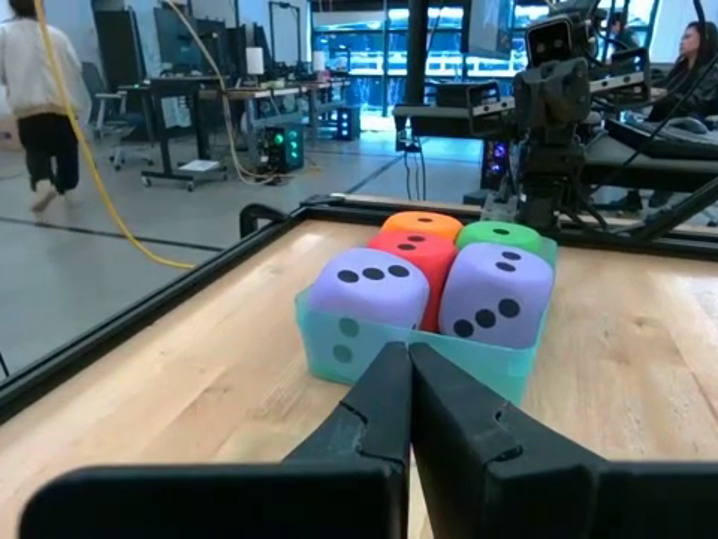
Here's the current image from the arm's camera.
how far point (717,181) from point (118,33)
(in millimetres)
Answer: 5098 millimetres
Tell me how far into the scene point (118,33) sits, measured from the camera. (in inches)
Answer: 175.0 inches
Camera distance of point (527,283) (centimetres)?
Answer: 37.6 centimetres
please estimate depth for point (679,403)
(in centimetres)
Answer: 36.7 centimetres
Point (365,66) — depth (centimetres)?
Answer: 485.7 centimetres
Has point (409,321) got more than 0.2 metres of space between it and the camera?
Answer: Yes
